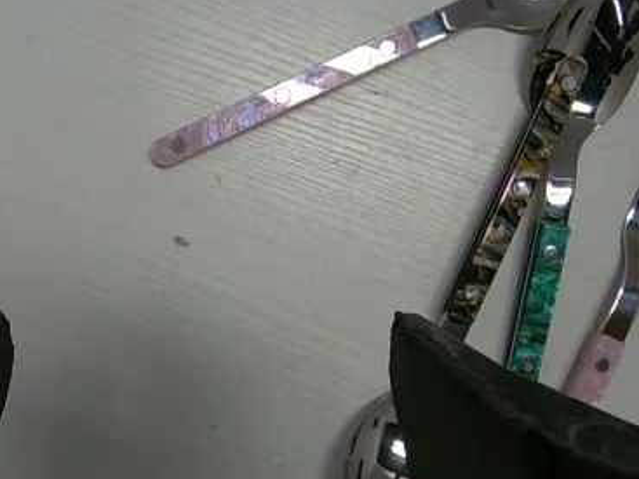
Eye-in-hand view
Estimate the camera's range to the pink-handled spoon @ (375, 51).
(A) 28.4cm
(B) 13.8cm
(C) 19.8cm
(A) 28.4cm

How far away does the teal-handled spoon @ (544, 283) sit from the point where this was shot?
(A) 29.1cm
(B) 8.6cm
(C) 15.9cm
(A) 29.1cm

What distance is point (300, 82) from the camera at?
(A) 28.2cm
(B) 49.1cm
(A) 28.2cm

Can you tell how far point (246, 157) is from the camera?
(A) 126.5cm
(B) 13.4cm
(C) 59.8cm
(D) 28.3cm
(D) 28.3cm

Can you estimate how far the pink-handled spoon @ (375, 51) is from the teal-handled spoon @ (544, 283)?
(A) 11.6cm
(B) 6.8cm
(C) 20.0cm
(A) 11.6cm

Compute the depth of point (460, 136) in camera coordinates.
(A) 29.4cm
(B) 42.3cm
(A) 29.4cm

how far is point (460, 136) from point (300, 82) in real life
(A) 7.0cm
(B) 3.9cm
(A) 7.0cm

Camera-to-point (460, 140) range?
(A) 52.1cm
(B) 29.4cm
(B) 29.4cm

